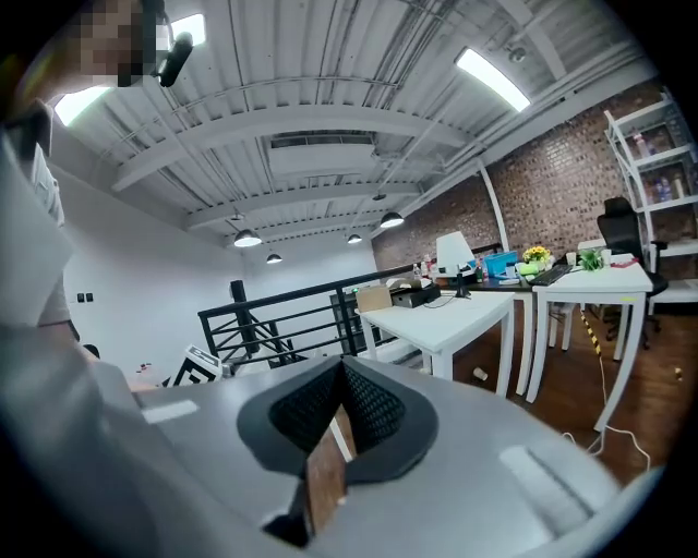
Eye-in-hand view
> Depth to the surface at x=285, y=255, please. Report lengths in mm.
Estimated at 5346 mm.
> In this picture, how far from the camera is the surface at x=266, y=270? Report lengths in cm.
517.5 cm.
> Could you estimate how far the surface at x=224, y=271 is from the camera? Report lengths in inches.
Looks like 161.6 in.
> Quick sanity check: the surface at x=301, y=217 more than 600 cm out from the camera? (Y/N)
N
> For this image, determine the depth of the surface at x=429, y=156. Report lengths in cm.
I'd say 265.4 cm.
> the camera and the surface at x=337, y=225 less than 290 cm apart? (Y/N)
N
